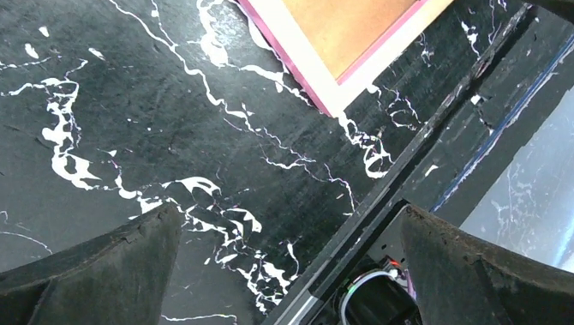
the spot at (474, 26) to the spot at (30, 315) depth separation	242 mm
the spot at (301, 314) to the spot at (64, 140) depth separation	149 mm
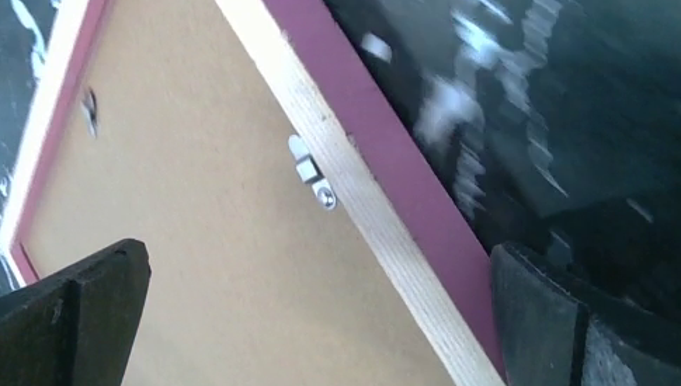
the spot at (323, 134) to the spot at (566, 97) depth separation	23 mm
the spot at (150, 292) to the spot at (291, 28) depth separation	146 mm
